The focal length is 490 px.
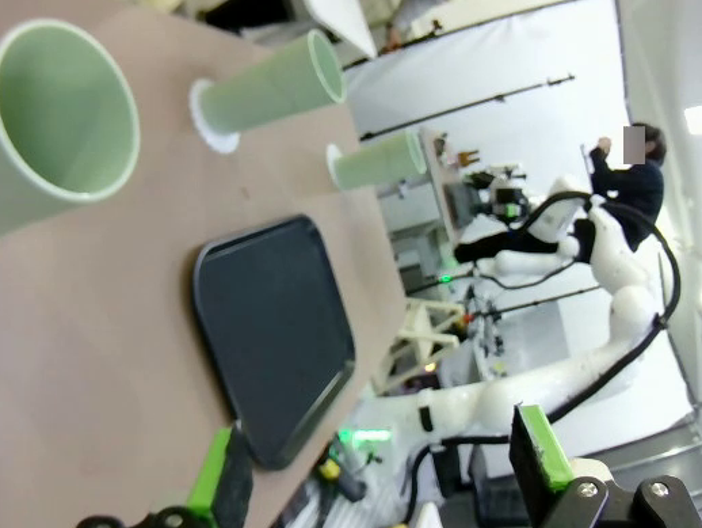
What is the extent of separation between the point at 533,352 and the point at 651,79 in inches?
95.28

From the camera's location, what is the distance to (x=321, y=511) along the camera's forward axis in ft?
2.83

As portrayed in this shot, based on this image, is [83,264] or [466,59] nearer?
[83,264]

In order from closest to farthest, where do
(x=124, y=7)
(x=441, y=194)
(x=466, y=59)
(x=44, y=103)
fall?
(x=44, y=103) < (x=124, y=7) < (x=441, y=194) < (x=466, y=59)

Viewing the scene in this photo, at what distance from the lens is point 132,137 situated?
214mm

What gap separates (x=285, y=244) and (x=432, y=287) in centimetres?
179.1

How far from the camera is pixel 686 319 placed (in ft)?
12.24

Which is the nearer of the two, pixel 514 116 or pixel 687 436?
pixel 514 116

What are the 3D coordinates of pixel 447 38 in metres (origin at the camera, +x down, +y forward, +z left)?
(-1.256, 2.539, -0.550)

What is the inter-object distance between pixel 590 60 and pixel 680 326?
2846 millimetres

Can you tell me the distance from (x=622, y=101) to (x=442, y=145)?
1.25 meters

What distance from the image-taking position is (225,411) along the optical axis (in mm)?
479

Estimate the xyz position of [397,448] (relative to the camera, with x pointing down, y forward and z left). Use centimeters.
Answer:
(40.6, 103.5, -10.4)

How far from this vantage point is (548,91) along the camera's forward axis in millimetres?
2552

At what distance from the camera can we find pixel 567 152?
2.67 meters

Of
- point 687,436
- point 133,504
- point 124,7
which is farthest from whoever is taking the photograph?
point 687,436

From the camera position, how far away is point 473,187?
7.979 ft

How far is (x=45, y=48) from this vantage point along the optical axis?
0.18 meters

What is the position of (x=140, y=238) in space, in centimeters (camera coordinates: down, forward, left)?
(-2.3, 42.2, 19.2)

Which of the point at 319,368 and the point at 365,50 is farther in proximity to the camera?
the point at 365,50

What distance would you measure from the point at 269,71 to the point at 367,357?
534 millimetres

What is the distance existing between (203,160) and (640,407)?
10.674 ft

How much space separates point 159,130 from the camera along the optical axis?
1.561ft
